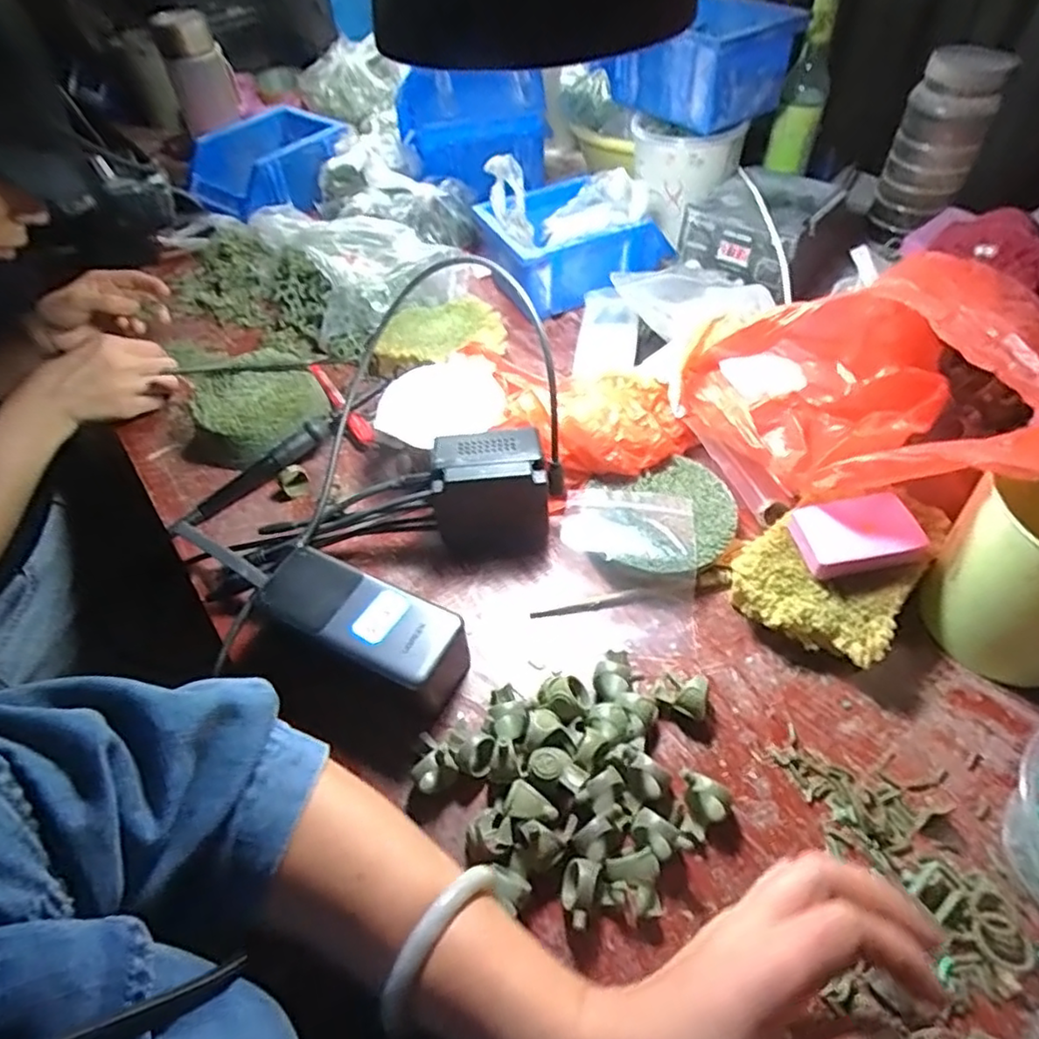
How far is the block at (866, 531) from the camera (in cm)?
40.2
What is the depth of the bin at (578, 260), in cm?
67.4
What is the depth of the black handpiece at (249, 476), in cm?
51.3
